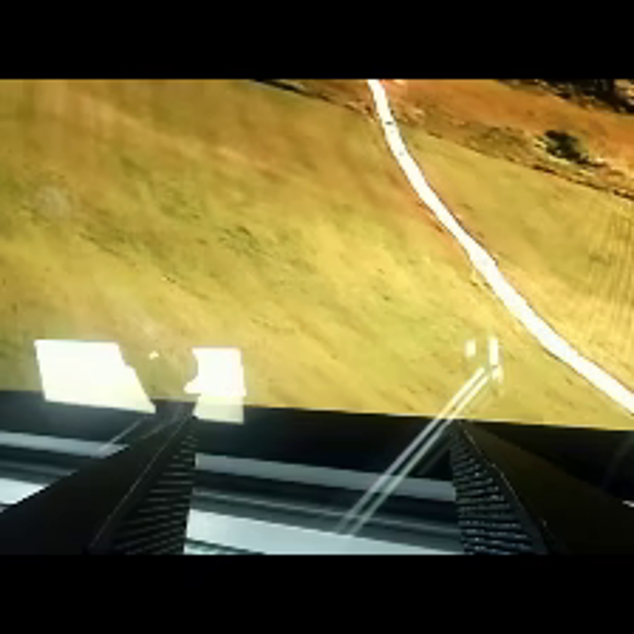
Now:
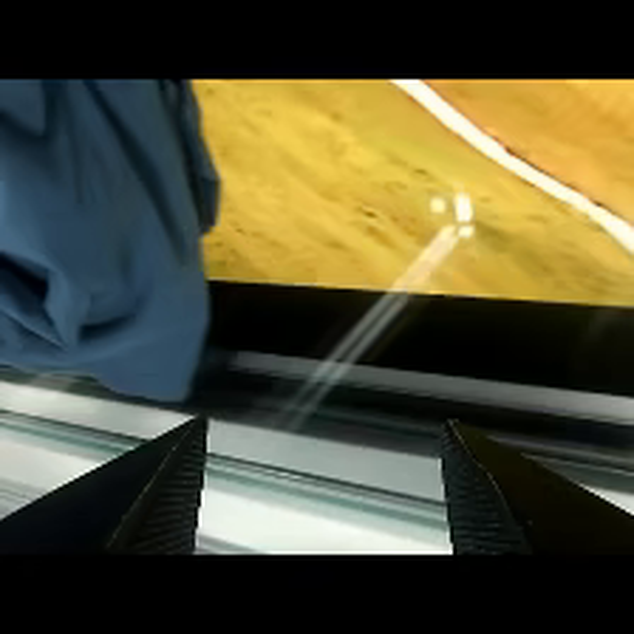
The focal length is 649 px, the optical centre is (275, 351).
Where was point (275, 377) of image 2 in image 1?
[339, 488]
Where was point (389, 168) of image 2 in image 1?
[436, 325]
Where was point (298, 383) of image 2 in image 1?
[359, 493]
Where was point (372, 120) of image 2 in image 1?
[423, 291]
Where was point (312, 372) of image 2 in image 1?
[372, 483]
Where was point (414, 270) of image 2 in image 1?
[456, 401]
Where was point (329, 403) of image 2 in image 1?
[382, 511]
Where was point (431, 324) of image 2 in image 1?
[470, 443]
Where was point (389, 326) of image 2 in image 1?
[436, 445]
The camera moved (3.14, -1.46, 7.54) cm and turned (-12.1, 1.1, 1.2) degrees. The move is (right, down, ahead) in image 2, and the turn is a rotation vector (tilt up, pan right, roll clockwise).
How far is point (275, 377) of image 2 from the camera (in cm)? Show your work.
Same point in image 1: (339, 488)
Lens distortion: small
Corrected for the turn = (339, 488) rotated by (12.1, -1.1, -1.2) degrees = (327, 348)
Shift in x = 327 − 275 = 52 px
Pixels from centre = 327 − 275 = 52 px
Depth = (focal length × move right − pixels from centre × move ahead) / shift = (649 × 3.14 − 52 × 7.54) / 52 = (2037.86 − 392.08) / 52 = 1645.78 / 52 = 31.6 cm
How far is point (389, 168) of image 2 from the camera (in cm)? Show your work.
Same point in image 1: (436, 325)
Lens distortion: small
Corrected for the turn = (436, 325) rotated by (12.1, -1.1, -1.2) degrees = (426, 182)
Shift in x = 426 − 389 = 37 px
Pixels from centre = 426 − 275 = 151 px
Depth = (focal length × move right − pixels from centre × move ahead) / shift = (649 × 3.14 − 151 × 7.54) / 37 = (2037.86 − 1138.54) / 37 = 899.32 / 37 = 24.3 cm
